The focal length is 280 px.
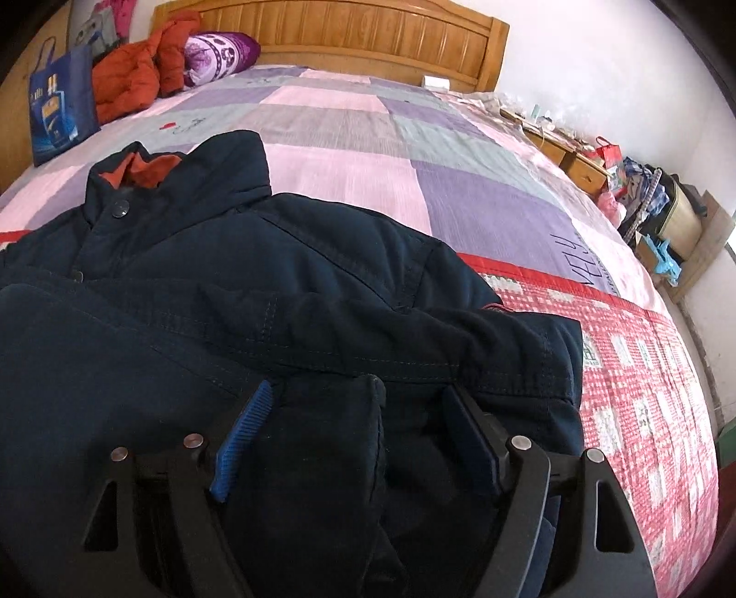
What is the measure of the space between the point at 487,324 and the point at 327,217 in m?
0.113

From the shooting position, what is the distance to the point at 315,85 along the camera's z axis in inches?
29.22

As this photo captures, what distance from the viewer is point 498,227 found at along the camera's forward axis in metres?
0.290

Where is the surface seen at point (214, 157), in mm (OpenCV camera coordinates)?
(-115, -108, 172)

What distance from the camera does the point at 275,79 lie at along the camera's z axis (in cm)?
80.9

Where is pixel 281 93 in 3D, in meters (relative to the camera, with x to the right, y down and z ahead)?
(-0.233, -0.574, 0.608)

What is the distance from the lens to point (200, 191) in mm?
164

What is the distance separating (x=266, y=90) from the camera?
2.106 ft

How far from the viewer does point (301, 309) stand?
0.385 feet

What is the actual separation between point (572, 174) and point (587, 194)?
246 mm

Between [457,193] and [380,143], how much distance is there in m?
0.158

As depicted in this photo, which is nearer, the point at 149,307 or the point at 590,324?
the point at 149,307

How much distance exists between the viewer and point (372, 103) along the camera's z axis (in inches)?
24.59

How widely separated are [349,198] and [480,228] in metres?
0.139

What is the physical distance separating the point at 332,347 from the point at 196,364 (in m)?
0.063

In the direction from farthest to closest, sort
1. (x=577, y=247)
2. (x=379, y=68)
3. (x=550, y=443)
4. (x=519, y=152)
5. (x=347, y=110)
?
(x=379, y=68), (x=519, y=152), (x=347, y=110), (x=577, y=247), (x=550, y=443)

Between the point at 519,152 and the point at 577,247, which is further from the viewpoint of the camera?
the point at 519,152

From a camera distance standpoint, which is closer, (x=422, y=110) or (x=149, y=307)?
(x=149, y=307)

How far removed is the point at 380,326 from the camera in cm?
11.4

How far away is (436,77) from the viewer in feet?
3.634

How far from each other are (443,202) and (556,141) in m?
1.435

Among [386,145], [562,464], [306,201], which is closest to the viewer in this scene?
[562,464]

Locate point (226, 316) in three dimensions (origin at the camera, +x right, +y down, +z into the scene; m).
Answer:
(-0.063, 0.008, 0.116)
